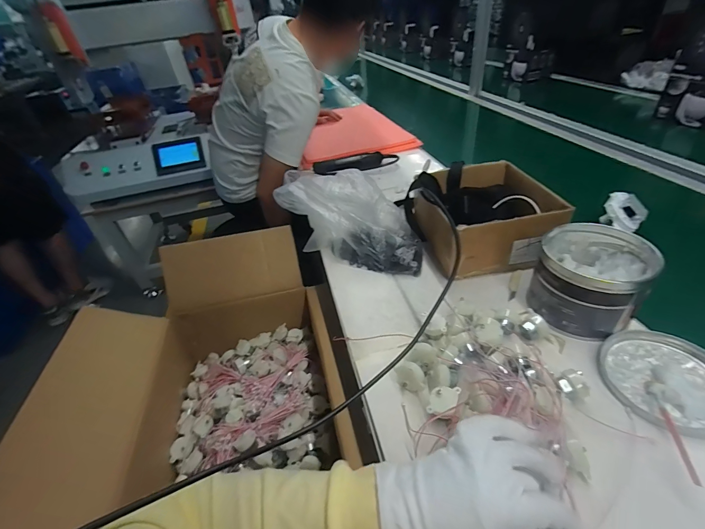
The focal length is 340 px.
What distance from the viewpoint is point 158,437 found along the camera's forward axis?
19.58 inches

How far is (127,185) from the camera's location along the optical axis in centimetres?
141.4

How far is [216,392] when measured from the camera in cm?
62.0

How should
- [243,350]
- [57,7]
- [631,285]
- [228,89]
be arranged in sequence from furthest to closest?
1. [57,7]
2. [228,89]
3. [243,350]
4. [631,285]

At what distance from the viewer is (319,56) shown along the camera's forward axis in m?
0.976

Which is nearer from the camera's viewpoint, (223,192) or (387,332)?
(387,332)

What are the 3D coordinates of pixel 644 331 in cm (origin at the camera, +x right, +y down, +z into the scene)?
(37.9, 8.7, 43.4)

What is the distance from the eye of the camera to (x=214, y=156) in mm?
1008

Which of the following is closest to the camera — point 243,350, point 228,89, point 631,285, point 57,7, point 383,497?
point 383,497

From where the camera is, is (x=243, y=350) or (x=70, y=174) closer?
(x=243, y=350)

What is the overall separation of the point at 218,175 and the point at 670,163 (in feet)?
3.862

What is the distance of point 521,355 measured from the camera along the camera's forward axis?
403mm

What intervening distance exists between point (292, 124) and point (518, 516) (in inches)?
34.42

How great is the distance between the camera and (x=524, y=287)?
51.8 cm

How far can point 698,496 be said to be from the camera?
0.302m

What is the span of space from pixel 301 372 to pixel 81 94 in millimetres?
1698

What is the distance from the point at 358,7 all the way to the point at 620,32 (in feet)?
4.031

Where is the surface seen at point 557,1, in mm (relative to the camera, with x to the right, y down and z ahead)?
(808, -1036, 1320)

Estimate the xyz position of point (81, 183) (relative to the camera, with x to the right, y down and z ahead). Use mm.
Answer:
(-1119, -332, 1384)

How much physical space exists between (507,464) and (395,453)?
12.2 cm

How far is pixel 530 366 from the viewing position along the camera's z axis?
15.40 inches

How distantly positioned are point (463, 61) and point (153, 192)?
1.827 meters
